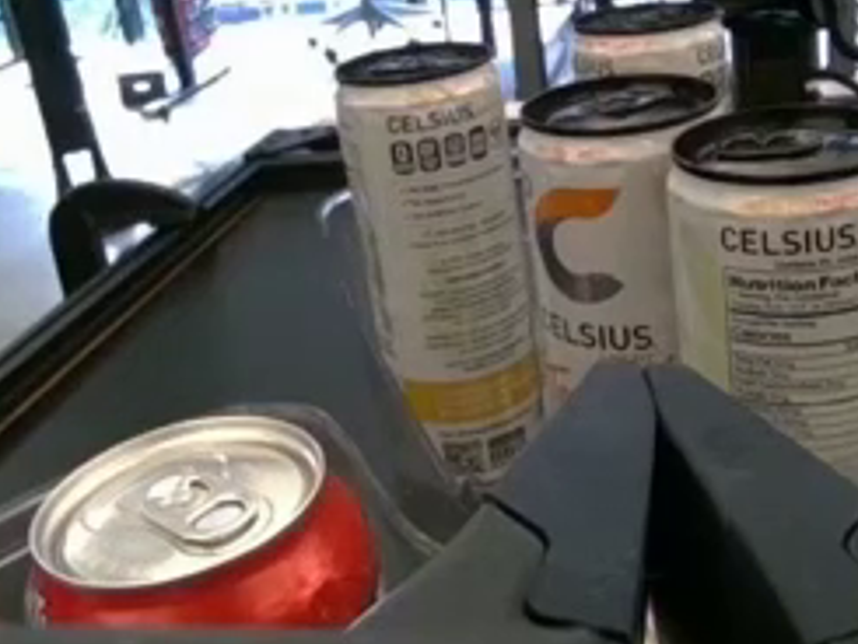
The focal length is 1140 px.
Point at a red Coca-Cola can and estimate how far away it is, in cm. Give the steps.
Pixel: (204, 530)
Edge pixels: (36, 521), (365, 521)
Size in pixels = 365 - 36 = 329 px
Real size: about 6.8 cm
Distance from the camera = focal length * real size / size in pixels = 1140 * 6.8 / 329 = 23.6 cm
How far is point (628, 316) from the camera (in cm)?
33.8
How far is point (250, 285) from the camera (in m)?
0.656
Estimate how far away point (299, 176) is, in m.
0.822
